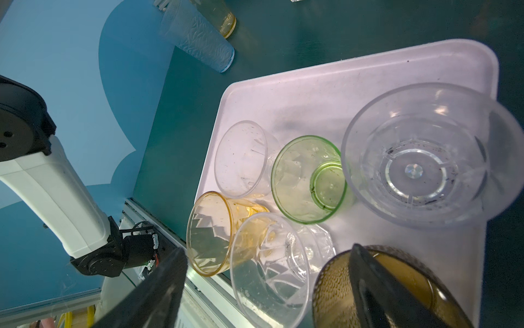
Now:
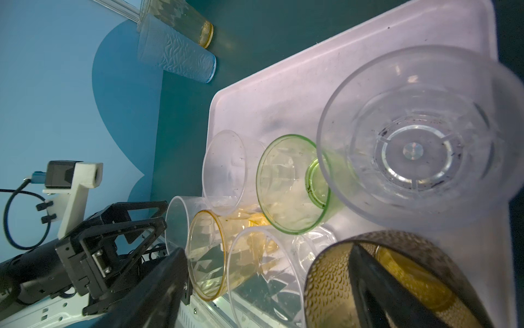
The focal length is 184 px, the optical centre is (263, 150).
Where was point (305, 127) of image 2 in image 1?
[316, 133]
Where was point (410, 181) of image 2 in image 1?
[407, 196]
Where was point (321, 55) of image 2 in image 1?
[342, 71]
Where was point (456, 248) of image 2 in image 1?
[437, 259]
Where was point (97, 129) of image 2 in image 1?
[95, 94]
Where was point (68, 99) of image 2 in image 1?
[71, 56]
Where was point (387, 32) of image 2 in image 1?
[406, 65]
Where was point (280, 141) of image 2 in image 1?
[301, 140]
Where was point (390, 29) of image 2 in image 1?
[409, 62]
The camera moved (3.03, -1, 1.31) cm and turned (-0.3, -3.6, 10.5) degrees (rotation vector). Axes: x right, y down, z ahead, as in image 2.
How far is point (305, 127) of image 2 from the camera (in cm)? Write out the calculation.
Match in image 1: (316, 133)
Lens distortion: small
With the camera's turn undone = (316, 133) rotated by (0.3, 3.6, -10.5) degrees = (325, 121)
Shift in x = 325 − 305 = 20 px
Pixels from centre = 325 − 263 = 62 px
Depth = (focal length × move right − pixels from centre × move ahead) / shift = (184 × 3.03 − 62 × 1.31) / 20 = (557.52 − 81.22) / 20 = 476.3 / 20 = 23.8 cm
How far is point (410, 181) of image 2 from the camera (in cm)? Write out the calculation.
Match in image 1: (407, 196)
Lens distortion: small
With the camera's turn undone = (407, 196) rotated by (0.3, 3.6, -10.5) degrees = (433, 168)
Shift in x = 433 − 410 = 23 px
Pixels from centre = 433 − 263 = 170 px
Depth = (focal length × move right − pixels from centre × move ahead) / shift = (184 × 3.03 − 170 × 1.31) / 23 = (557.52 − 222.7) / 23 = 334.82 / 23 = 14.6 cm
